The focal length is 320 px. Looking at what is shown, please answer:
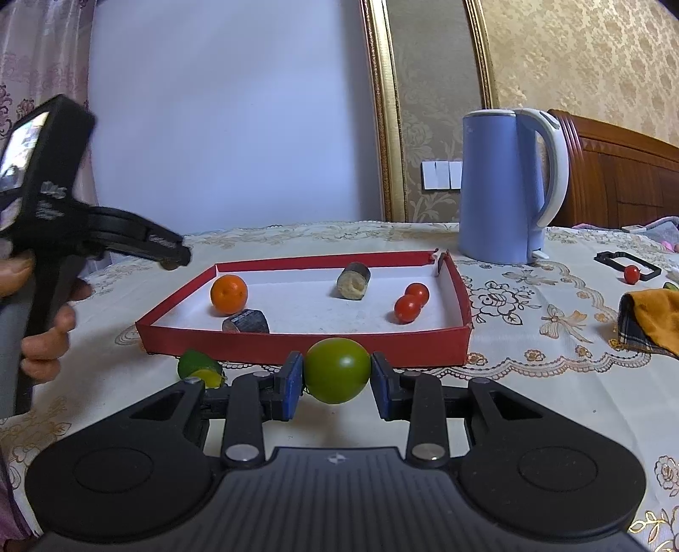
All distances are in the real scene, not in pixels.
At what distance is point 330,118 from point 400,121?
248mm

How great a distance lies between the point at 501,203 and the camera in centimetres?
40.8

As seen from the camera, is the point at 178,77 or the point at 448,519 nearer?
the point at 448,519

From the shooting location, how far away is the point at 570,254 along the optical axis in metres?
0.45

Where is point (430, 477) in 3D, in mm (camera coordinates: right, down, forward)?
(17, 36, 49)

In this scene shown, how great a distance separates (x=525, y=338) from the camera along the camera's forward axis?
9.95 inches

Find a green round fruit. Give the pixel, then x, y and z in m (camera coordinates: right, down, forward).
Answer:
(338, 370), at (0.001, 0.037, 0.131)

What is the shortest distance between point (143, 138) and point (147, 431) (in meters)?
1.38

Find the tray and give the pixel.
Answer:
(306, 346)

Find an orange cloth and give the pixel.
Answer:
(649, 314)

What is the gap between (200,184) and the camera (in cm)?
108.8

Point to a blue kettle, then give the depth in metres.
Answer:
(505, 187), 0.398 metres

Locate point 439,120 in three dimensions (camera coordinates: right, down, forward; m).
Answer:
(0.327, -0.522, 0.878)

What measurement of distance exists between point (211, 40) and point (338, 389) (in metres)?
1.32

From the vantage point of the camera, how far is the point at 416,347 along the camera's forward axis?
9.08 inches

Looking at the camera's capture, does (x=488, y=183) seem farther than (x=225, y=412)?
Yes

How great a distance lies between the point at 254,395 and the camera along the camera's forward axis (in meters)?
0.08

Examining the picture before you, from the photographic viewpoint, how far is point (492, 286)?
362 millimetres

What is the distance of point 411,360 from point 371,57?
962 mm

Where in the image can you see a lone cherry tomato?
(631, 274)

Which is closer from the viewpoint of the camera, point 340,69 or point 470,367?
point 470,367

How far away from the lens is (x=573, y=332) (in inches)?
9.63
